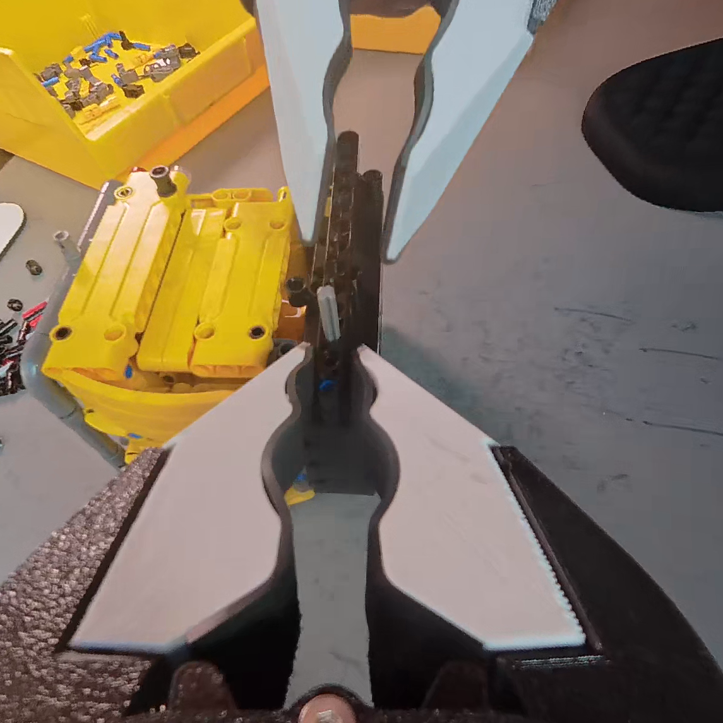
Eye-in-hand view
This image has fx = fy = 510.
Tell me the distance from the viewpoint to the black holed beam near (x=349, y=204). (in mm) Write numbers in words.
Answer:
one hundred seventy-three millimetres
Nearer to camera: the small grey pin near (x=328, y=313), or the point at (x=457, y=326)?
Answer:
the small grey pin near (x=328, y=313)
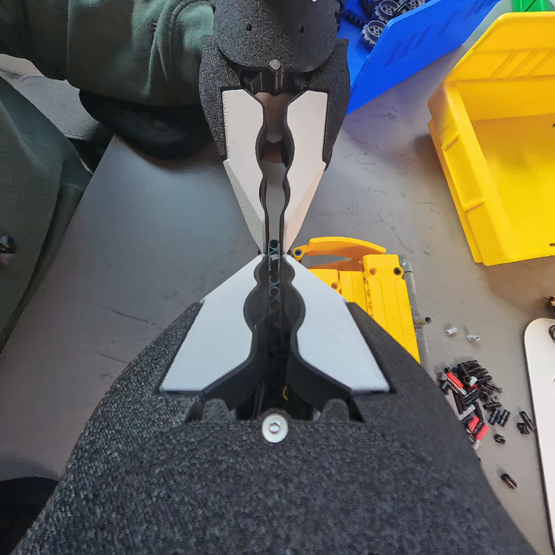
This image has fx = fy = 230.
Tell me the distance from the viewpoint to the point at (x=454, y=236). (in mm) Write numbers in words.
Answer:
two hundred seventy-three millimetres
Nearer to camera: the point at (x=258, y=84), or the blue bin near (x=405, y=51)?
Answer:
the point at (x=258, y=84)
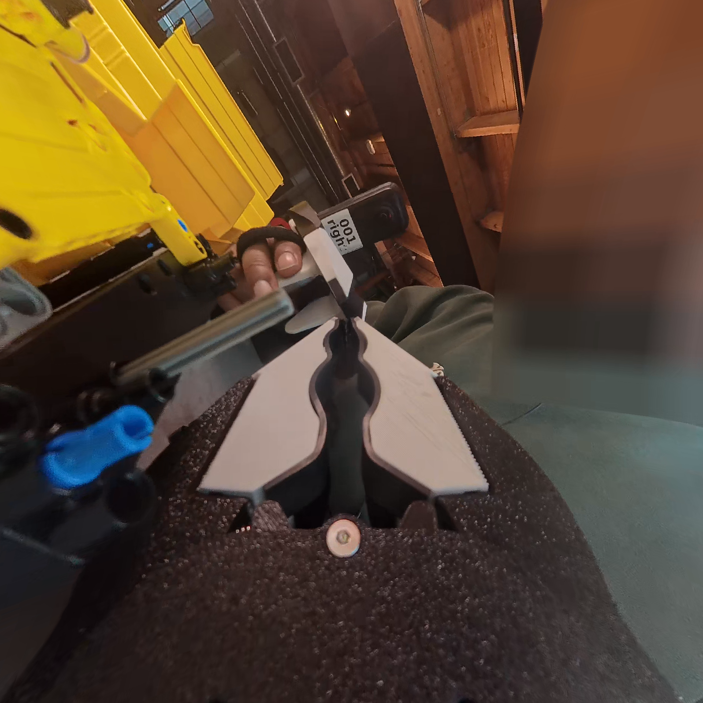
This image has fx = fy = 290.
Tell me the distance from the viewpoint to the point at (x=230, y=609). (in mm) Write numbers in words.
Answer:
forty-four millimetres
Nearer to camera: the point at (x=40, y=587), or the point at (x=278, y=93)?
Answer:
the point at (x=40, y=587)
